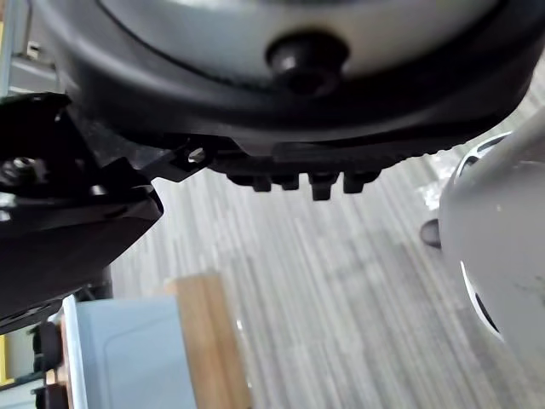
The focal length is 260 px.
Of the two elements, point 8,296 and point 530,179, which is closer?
point 8,296

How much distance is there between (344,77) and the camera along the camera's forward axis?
0.158ft

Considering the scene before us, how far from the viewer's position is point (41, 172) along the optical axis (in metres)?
0.06

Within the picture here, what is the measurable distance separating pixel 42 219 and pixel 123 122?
3.1 centimetres

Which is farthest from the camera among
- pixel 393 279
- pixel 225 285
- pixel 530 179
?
pixel 225 285

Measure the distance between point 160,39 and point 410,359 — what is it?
0.75 metres

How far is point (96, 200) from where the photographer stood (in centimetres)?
6.8

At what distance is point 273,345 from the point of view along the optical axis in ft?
2.59

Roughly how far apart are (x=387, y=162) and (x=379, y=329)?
0.68 metres

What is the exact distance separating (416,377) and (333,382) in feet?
0.70

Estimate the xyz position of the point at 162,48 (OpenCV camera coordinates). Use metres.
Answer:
(-0.020, -0.028, 0.043)

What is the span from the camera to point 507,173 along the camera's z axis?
0.17 meters

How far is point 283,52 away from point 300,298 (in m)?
0.78

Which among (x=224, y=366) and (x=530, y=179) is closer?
(x=530, y=179)

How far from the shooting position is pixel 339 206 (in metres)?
0.73

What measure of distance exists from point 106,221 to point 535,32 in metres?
0.11

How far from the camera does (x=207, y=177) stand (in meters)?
1.05

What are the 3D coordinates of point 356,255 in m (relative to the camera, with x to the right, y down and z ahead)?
(0.214, 0.124, 0.688)

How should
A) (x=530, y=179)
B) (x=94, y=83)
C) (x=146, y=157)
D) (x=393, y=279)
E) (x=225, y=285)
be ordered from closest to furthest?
(x=94, y=83)
(x=146, y=157)
(x=530, y=179)
(x=393, y=279)
(x=225, y=285)

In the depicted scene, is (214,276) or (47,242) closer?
(47,242)

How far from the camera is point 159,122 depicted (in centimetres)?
5.7

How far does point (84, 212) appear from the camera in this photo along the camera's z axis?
67 millimetres

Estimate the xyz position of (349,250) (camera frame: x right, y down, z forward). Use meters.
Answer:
(0.198, 0.111, 0.698)
